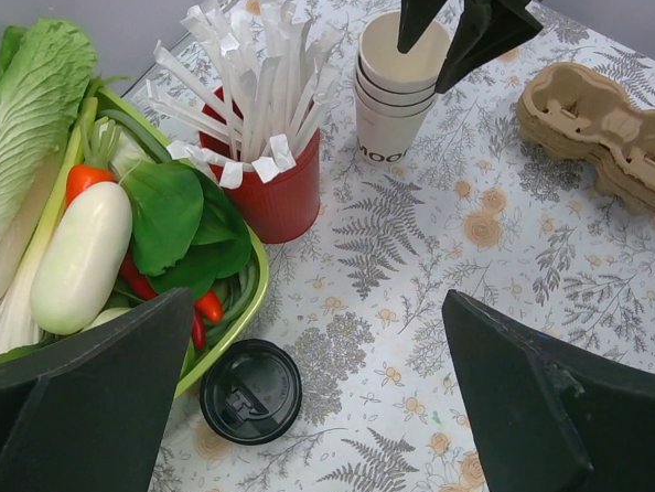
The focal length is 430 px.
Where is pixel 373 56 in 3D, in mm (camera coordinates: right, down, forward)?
(44, -183, 418)

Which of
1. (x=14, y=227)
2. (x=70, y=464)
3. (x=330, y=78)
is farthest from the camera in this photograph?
(x=14, y=227)

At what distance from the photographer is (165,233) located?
14.24 inches

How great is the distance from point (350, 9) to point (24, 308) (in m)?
0.559

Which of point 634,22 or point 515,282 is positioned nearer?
point 515,282

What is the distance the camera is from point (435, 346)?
45.4cm

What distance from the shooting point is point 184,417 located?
425 millimetres

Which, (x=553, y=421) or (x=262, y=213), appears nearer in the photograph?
(x=553, y=421)

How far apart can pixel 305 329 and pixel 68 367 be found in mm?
387

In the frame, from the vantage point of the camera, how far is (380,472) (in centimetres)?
41.0

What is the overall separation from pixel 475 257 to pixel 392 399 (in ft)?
0.603

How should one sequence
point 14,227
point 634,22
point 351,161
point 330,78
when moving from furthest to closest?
point 634,22
point 351,161
point 14,227
point 330,78

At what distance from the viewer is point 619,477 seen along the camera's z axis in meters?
0.065

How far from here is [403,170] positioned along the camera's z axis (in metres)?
0.531

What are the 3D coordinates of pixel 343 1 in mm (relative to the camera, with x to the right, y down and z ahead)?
(24, -358, 632)

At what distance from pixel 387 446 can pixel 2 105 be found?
47.1cm

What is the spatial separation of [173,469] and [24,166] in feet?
1.018

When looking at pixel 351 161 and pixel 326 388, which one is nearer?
pixel 326 388

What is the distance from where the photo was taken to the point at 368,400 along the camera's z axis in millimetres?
433

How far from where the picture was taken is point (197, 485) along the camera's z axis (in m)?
0.403

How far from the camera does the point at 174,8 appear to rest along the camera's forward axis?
574 mm

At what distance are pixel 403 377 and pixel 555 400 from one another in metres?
0.379

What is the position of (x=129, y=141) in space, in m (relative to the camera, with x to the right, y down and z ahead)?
(-0.209, -0.110, 0.452)
